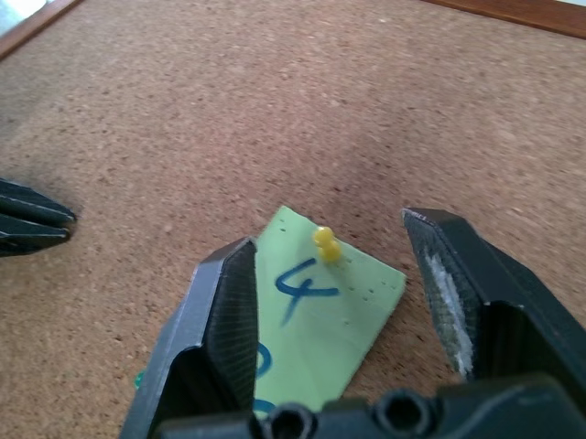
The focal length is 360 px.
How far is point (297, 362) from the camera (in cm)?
11.5
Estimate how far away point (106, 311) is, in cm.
13.0
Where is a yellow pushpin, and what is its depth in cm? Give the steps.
Position in the image: (324, 243)
Opposite edges: (321, 226), (333, 262)
Span in the image = √((333 − 321)² + (262 − 226)²) = 38 px
Actual span ≈ 1.4 cm
Distance = focal length × actual span ÷ span in the image = 360 × 1.4 ÷ 38 = 13.3 cm
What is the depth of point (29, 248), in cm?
14.2
